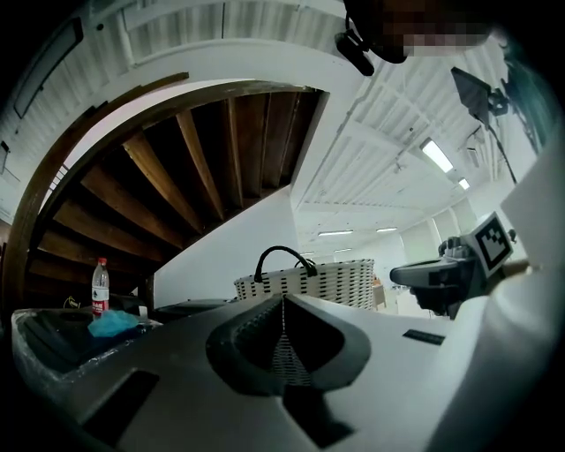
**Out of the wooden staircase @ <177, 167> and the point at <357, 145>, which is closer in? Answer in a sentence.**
From the camera's viewpoint, the closer of the wooden staircase @ <177, 167> and the point at <357, 145> is the wooden staircase @ <177, 167>.

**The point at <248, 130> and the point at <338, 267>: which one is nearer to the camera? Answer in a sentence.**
Weighing the point at <248, 130> against the point at <338, 267> for camera distance, the nearer is the point at <338, 267>.

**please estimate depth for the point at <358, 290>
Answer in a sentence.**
The depth of the point at <358, 290> is 27.5 cm.

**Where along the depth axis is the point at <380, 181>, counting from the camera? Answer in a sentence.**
The range from the camera to the point at <380, 181> is 207.4 cm.

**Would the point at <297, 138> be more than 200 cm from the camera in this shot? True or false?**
False.

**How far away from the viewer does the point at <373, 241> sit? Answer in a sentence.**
The point at <373, 241> sits 529.4 cm from the camera.

